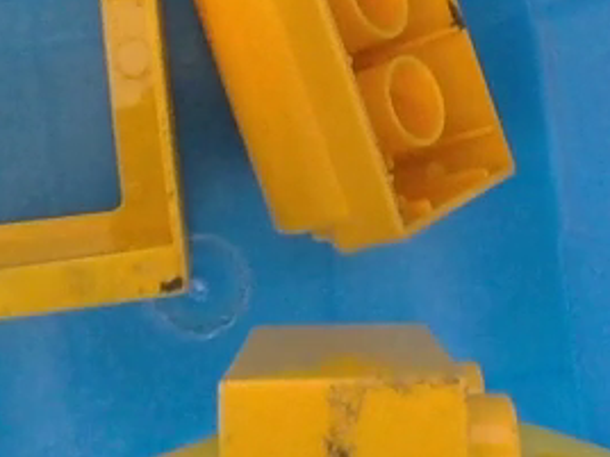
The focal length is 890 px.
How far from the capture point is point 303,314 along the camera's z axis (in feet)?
0.495

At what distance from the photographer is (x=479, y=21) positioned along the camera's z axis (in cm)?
14.6

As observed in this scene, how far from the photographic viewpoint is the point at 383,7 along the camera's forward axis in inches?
4.85

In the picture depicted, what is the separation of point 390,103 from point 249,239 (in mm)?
38

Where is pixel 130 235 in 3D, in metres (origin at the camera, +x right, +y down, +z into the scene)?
(-0.027, 0.001, 0.143)

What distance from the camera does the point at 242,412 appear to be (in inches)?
2.77

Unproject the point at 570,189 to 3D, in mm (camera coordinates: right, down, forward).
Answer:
(44, -6, 144)

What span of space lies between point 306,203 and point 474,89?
32 mm

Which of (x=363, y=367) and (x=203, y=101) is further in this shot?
(x=203, y=101)

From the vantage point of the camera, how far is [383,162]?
0.115 meters

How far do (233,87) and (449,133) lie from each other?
3.3cm

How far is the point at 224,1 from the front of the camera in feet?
0.388

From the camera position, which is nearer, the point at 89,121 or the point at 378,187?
the point at 378,187

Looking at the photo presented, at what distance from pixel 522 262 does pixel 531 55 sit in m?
0.035

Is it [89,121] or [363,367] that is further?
[89,121]

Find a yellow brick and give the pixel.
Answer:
[347, 55]

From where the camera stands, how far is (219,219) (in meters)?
0.148

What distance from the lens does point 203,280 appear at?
14.9 cm
